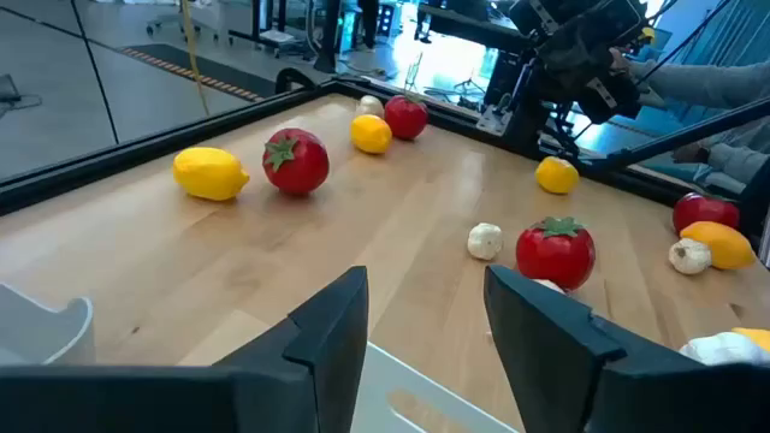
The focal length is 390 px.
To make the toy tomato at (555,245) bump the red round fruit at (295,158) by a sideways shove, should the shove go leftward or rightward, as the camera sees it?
Leftward.
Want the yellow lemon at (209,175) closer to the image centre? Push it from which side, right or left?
Left.
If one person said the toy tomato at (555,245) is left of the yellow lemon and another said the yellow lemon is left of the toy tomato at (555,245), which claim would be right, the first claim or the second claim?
The second claim.
